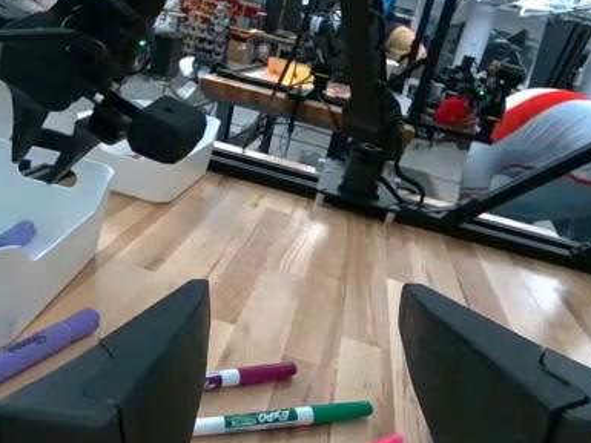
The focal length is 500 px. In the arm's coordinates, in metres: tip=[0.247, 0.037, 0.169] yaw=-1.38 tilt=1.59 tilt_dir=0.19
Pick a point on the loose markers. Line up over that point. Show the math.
Loose markers: at (283, 420)
Where the gripper would land: below the image
Offset right in the image ≈ 0.034 m
Offset up in the image ≈ 0.160 m
Image right, in the arm's axes = (cos(yaw), sin(yaw)) = (cos(-1.38), sin(-1.38)) = (0.190, -0.982)
Image up, in the arm's axes = (-sin(yaw), cos(yaw)) = (0.982, 0.190)
Move = offset right * image right + offset up * image up = 0.034 * (0.190, -0.982) + 0.160 * (0.982, 0.190) = (0.164, -0.003) m
Target = tip + move = (0.247, 0.037) + (0.164, -0.003) = (0.411, 0.034) m
Length of the move = sqrt(0.164^2 + (-0.003)^2) = 0.164 m
Lined up before the move (within 0.02 m)? 0.164 >= 0.02, so no
